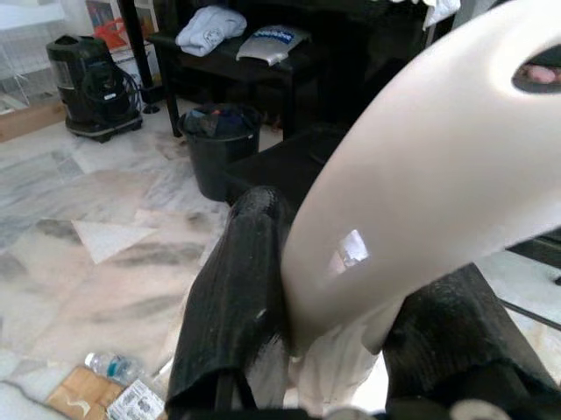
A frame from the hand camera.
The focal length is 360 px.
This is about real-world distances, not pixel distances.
Prompt: how far point (503, 388) from point (15, 310)
Tell me briefly.
Response: approx 115.9 centimetres

Prompt: how far point (234, 170) from point (452, 204)
Tell me briefly.
Response: approx 93.6 centimetres

Prompt: how far point (272, 53) from point (145, 388)
Tell me briefly.
Response: approx 96.7 centimetres

Prompt: What's the depth to point (15, 310)? Tell me briefly.
Response: Looks like 93.2 centimetres.

